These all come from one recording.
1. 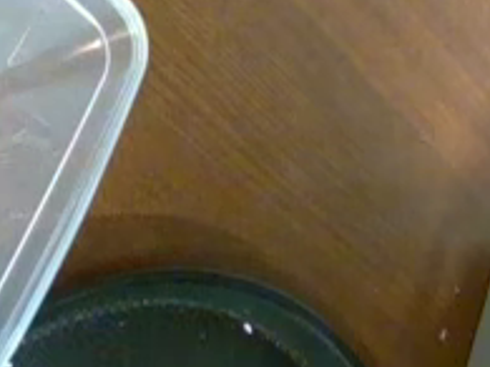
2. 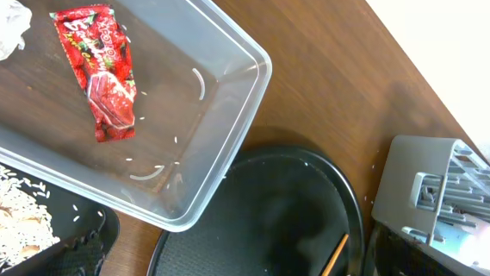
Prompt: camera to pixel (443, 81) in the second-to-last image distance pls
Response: 55.7 centimetres

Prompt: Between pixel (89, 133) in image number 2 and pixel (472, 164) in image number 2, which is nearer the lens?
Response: pixel (89, 133) in image number 2

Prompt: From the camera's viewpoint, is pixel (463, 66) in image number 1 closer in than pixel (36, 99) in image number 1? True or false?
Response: false

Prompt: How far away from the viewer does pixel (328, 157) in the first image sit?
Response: 48.4 centimetres

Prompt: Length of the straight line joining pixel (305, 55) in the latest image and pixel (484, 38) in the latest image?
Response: 30.7 centimetres

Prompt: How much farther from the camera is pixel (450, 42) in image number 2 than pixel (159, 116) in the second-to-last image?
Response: 9.6 centimetres

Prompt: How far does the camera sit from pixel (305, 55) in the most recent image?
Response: 42.9 centimetres

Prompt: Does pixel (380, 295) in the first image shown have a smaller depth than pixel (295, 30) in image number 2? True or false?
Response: false

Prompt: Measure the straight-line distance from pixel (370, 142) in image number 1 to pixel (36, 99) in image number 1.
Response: 25.0 centimetres

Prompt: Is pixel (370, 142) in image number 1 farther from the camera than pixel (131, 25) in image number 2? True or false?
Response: true

